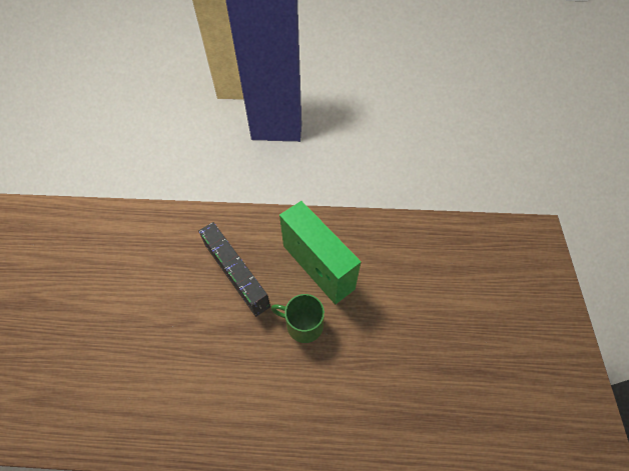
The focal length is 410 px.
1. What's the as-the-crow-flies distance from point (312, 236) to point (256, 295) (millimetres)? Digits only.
178
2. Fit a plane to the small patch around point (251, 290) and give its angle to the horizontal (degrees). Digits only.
0
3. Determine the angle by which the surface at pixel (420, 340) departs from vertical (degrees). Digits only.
90
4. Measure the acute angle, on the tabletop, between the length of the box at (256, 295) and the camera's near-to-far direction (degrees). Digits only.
37
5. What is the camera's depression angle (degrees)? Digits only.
59
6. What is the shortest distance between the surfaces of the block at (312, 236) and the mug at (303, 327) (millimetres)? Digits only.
43
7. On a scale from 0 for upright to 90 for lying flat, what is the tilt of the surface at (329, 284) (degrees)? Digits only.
0
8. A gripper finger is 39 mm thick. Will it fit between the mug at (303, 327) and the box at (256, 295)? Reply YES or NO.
NO
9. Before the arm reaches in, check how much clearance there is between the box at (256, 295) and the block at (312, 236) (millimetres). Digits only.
117
